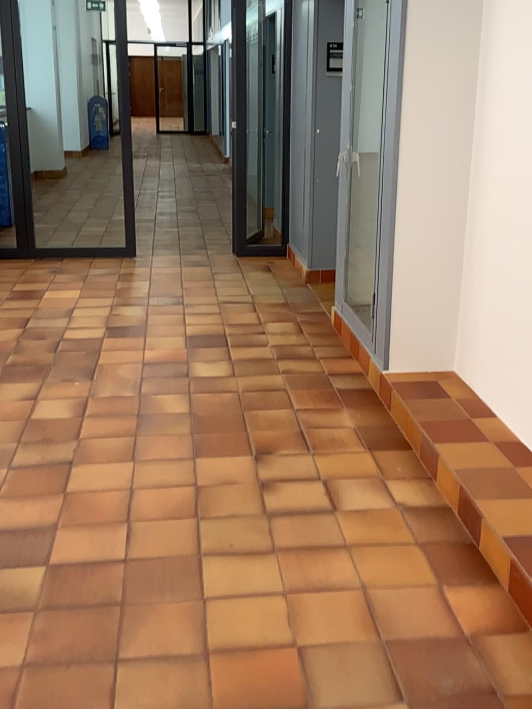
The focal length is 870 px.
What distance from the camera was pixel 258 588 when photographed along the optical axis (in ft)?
8.99

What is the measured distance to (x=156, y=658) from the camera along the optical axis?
7.97ft

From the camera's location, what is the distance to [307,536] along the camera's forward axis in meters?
3.05

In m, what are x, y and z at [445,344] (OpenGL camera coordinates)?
(0.92, 0.05, -4.42)

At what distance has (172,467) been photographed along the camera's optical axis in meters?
3.56

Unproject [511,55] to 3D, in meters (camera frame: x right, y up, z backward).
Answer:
(1.04, 1.26, -3.57)

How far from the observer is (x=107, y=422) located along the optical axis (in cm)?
399

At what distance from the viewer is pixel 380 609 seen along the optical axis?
264 centimetres

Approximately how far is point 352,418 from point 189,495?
3.44 feet

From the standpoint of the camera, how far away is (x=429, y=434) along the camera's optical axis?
12.3ft

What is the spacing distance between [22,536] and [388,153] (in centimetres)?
252

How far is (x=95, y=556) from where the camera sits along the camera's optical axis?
2.91 m

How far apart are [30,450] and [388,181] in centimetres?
213

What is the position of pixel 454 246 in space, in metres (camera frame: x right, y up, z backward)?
(0.94, 0.54, -4.26)

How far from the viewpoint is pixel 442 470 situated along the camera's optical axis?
3403mm
